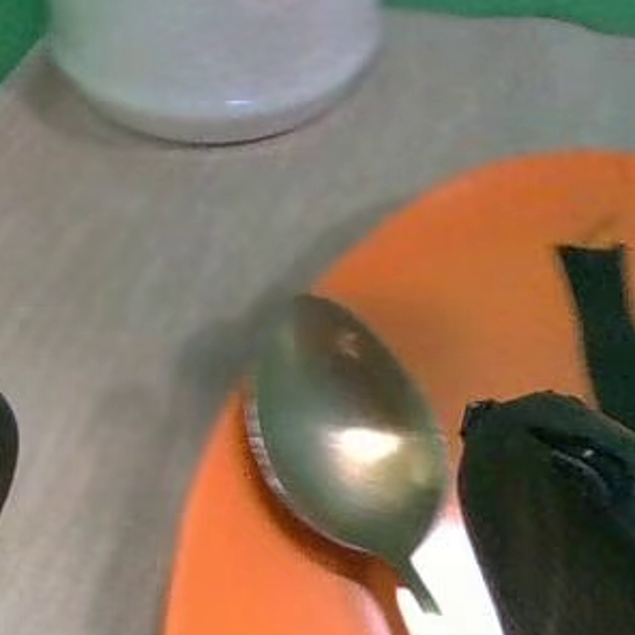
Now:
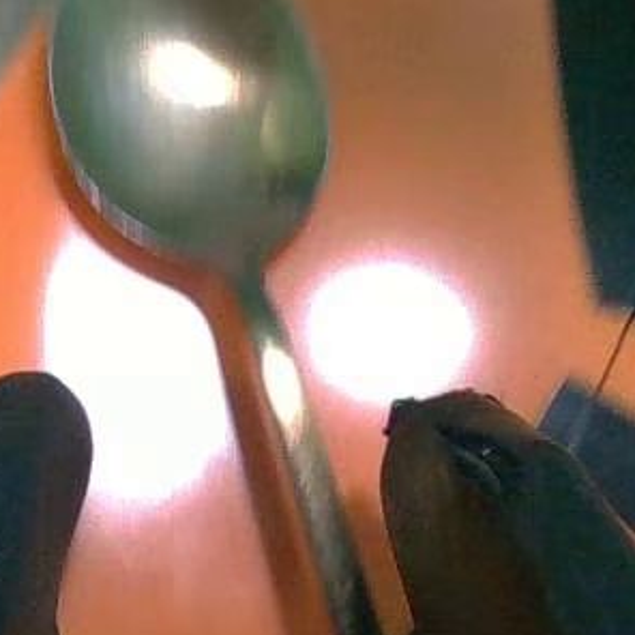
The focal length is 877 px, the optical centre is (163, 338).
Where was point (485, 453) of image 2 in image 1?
on the gripper
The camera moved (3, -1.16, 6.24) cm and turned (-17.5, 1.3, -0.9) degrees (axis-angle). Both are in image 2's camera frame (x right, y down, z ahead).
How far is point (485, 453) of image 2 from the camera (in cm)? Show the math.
In image 1: it moves with the camera, so can't triangulate
Depth: about 8.0 cm
